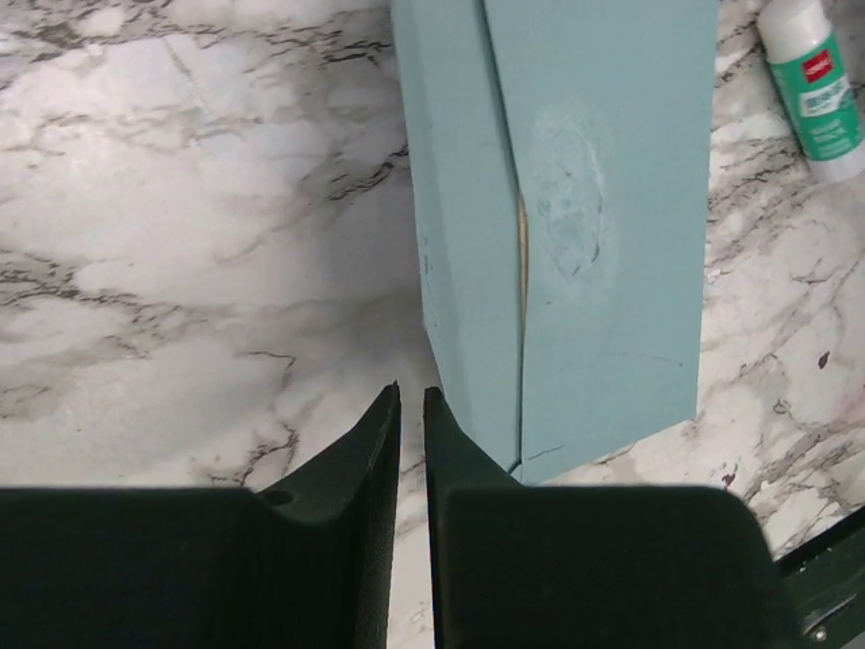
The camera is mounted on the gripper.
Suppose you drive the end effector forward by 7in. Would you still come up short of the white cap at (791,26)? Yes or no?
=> no
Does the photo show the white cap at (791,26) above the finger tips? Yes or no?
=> Yes.
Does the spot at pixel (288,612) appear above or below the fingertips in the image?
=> In the image, the spot at pixel (288,612) is below the fingertips.
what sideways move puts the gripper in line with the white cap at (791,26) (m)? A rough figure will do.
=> 0.13m right to line up with the white cap at (791,26).
